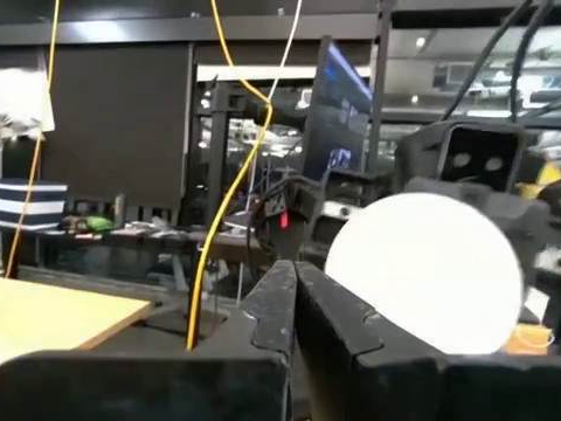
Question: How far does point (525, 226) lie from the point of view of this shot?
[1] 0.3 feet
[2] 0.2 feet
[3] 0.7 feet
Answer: 3

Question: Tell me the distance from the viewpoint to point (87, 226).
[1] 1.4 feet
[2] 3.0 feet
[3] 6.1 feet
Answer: 3

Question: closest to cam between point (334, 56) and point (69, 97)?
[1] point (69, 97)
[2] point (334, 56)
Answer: 2

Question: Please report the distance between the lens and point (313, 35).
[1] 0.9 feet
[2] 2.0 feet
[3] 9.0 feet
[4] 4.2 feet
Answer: 3

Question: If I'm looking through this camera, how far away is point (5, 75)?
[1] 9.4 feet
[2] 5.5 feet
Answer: 1

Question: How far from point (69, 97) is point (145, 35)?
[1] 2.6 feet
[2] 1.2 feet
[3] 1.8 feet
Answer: 1

